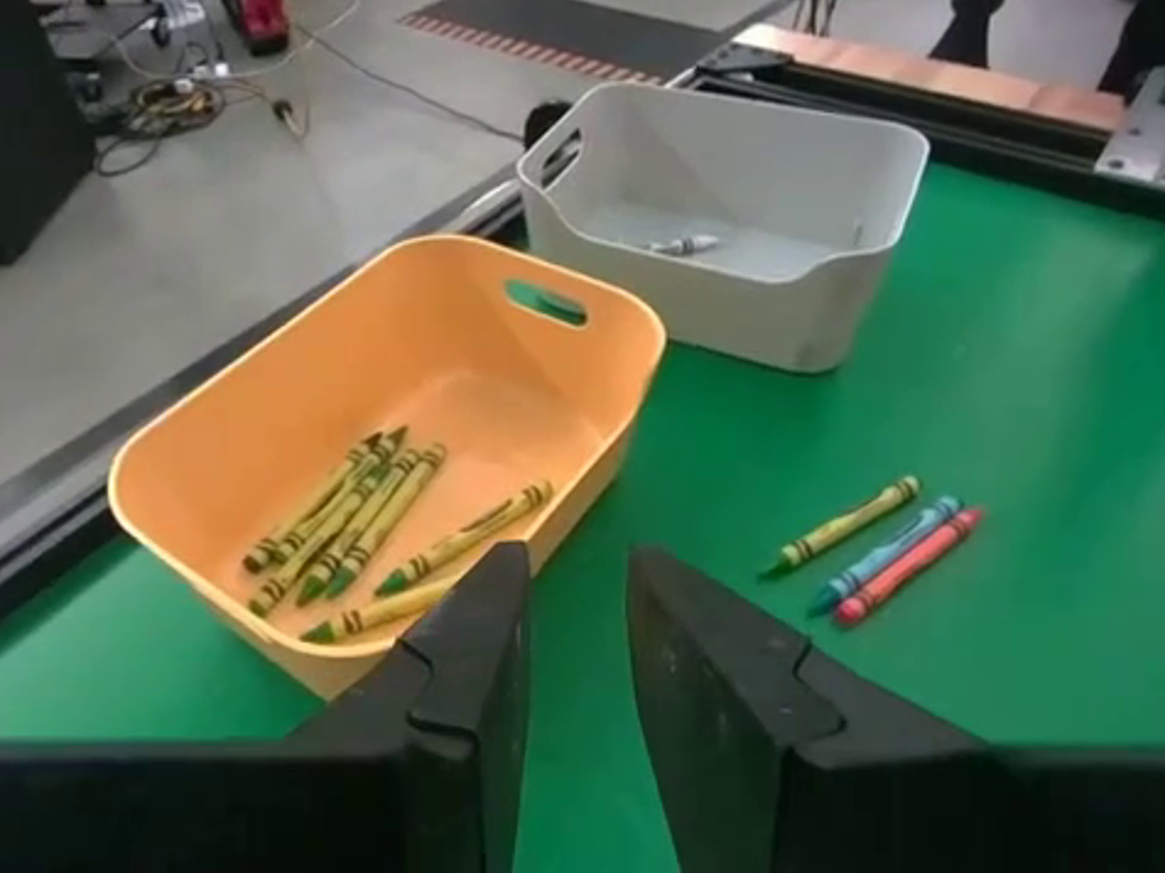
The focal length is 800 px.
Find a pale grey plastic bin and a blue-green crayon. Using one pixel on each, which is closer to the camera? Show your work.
Pale grey plastic bin: pixel (781, 177), depth ≈ 47.8 cm
Blue-green crayon: pixel (852, 579), depth ≈ 32.2 cm
Compare the depths: 32.2 < 47.8
Closer: blue-green crayon
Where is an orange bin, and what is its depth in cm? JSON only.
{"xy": [469, 344], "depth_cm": 41.1}
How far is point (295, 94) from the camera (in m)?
2.72
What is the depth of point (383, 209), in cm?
217.0
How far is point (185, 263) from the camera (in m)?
2.05
